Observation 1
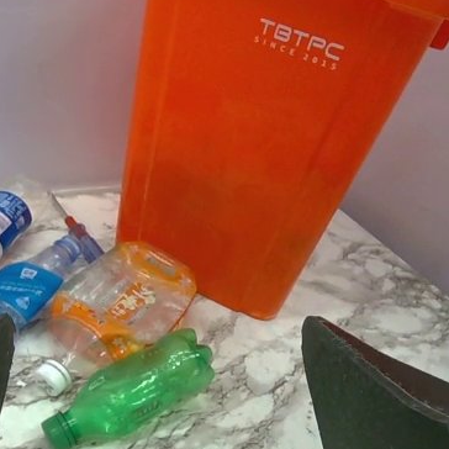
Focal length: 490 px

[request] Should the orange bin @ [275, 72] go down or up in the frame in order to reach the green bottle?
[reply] down
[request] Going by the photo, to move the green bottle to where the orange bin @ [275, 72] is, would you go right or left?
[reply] right
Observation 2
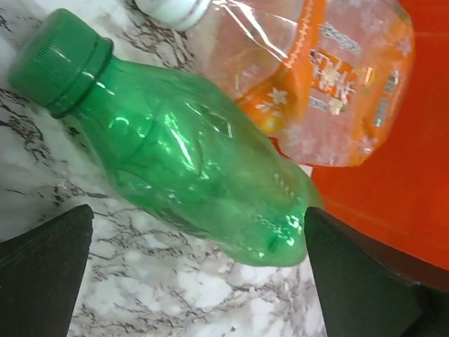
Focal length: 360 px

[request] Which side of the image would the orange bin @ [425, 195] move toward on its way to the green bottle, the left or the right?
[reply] left
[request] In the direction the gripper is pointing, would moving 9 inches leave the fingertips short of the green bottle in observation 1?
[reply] no
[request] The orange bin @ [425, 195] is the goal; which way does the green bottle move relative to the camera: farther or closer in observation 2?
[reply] farther
